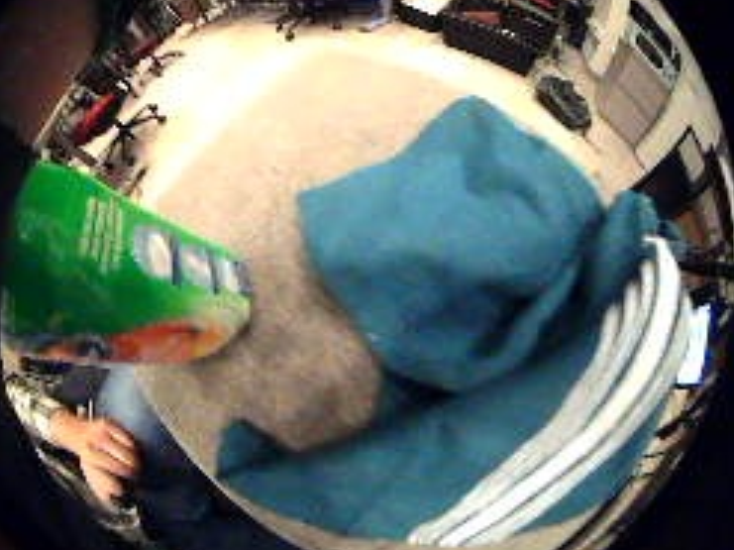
Question: In this picture, how far from the camera is point [524, 233], in mm? A rough figure will do. Leave out the unit.
Answer: 104

Question: Please give distance of point [453, 182] from point [399, 81]. Use mm. A rough figure will do. Leave out the unit.
Answer: 169

Question: How far back from the lens is point [399, 81], in mm? A rough figure will do. Leave out the unit.
Answer: 195

Question: How far does point [203, 129] sit from point [524, 233], in mm? A rough figure will do. Leave out the unit.
Answer: 1610

Question: Estimate the camera's range to point [203, 129]. Use mm. A rough figure will do. Leave out the unit.
Answer: 954

Question: Which sits closer to the camera, point [212, 209] or point [453, 182], in this frame?
Answer: point [453, 182]

